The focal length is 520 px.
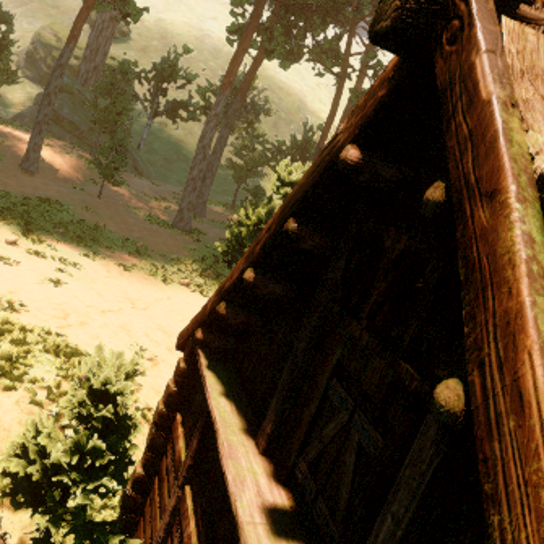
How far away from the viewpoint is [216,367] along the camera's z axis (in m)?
6.59

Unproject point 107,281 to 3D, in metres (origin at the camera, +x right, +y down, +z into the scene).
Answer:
(-5.91, 0.36, 18.26)

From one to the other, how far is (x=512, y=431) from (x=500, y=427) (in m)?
0.05

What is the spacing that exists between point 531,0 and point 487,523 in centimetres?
298

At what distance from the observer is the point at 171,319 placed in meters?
17.1

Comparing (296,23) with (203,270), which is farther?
(296,23)

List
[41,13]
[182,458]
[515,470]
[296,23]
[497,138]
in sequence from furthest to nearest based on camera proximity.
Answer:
[41,13]
[296,23]
[182,458]
[497,138]
[515,470]

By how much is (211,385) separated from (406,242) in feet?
10.4

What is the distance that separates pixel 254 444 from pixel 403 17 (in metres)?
3.88

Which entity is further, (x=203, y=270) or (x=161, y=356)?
(x=203, y=270)

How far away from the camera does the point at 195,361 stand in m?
7.50

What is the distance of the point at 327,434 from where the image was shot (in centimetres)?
420

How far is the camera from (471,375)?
6.84 feet

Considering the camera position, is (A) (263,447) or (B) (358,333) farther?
(A) (263,447)

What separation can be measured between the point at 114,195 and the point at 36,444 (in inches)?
952

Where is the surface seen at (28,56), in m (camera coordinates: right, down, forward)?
(-21.49, -18.92, 44.71)

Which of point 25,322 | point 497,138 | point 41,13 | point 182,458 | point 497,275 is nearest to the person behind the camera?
point 497,275

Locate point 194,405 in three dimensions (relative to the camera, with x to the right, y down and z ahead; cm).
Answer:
(-107, 181, 695)

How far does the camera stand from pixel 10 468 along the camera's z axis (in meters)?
5.55

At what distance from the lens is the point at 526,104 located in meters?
2.64

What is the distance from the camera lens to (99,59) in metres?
37.2

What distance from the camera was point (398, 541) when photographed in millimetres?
2847

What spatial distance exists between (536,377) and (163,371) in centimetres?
1161
